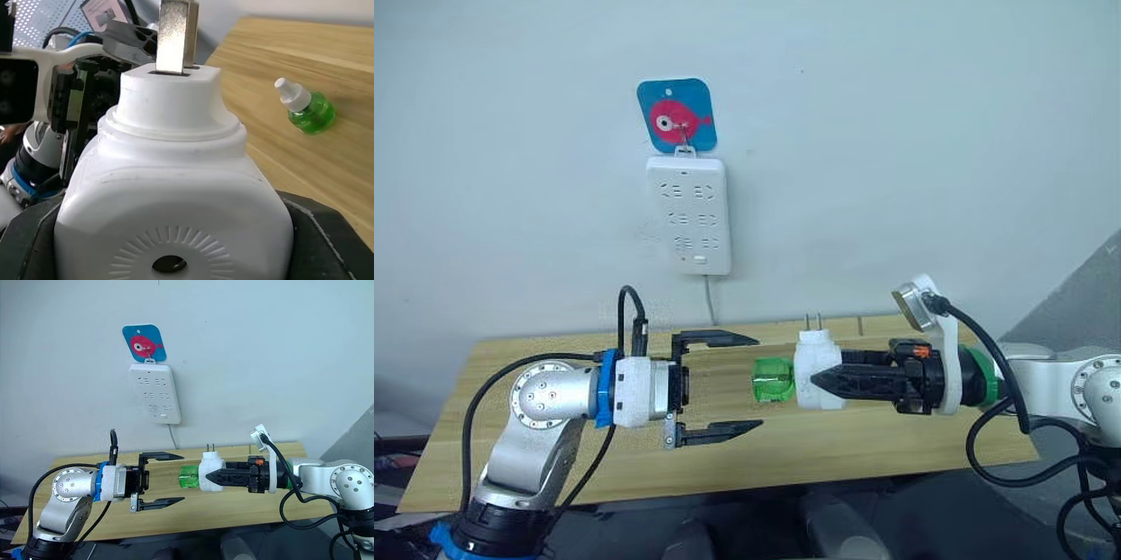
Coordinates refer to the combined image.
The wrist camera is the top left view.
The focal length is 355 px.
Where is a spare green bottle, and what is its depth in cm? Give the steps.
Pixel: (307, 108)
Edges: (288, 118), (313, 92)
Size in pixels = √((313 − 288)² + (118 − 92)²) = 36 px
Real size ≈ 3.8 cm
Distance from the camera = focal length × real size / size in pixels = 355 × 3.8 / 36 = 37.5 cm
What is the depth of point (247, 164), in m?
0.081
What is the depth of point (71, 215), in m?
0.076
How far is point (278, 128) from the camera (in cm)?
46.1
